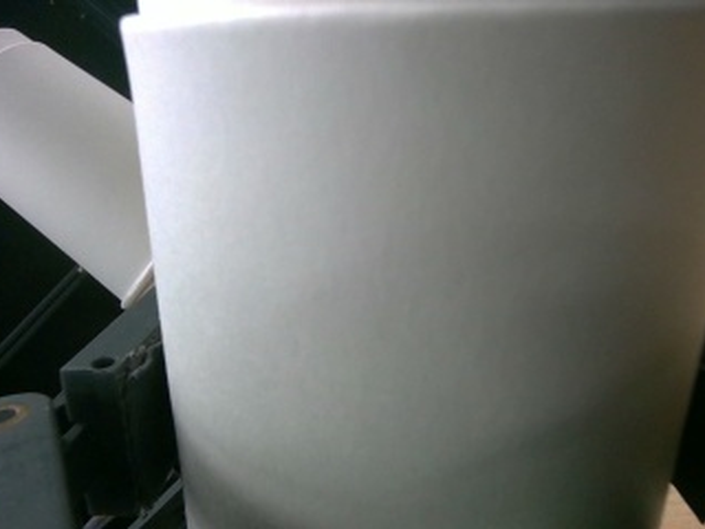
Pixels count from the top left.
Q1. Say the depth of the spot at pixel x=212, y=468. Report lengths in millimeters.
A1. Looks like 65 mm.

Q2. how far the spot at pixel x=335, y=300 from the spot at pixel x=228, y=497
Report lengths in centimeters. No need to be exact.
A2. I get 4 cm.

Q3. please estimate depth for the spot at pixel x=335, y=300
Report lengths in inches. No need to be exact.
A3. 2 in, roughly.

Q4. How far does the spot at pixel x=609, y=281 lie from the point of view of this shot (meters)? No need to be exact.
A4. I'd say 0.05 m.

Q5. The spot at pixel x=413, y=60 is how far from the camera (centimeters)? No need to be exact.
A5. Maybe 4 cm.

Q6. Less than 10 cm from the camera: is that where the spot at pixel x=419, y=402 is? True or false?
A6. true

